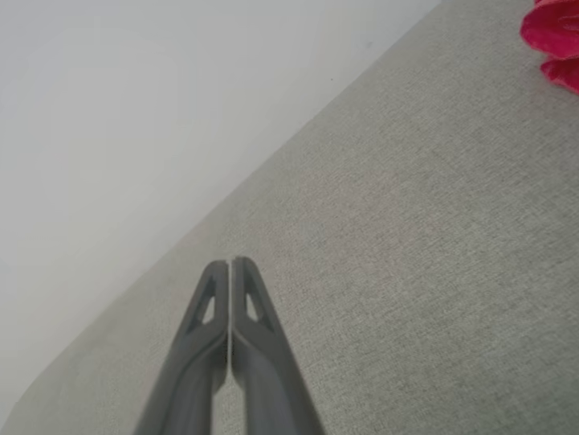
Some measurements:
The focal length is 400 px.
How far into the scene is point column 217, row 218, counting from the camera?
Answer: Somewhere near 43.5 cm.
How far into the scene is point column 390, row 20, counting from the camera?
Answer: Somewhere near 53.7 cm.
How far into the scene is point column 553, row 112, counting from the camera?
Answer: Somewhere near 22.1 cm.
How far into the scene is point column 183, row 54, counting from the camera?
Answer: Somewhere near 48.4 cm.
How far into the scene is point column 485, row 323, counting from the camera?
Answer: Somewhere near 18.6 cm.
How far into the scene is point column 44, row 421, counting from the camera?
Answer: Somewhere near 45.0 cm.
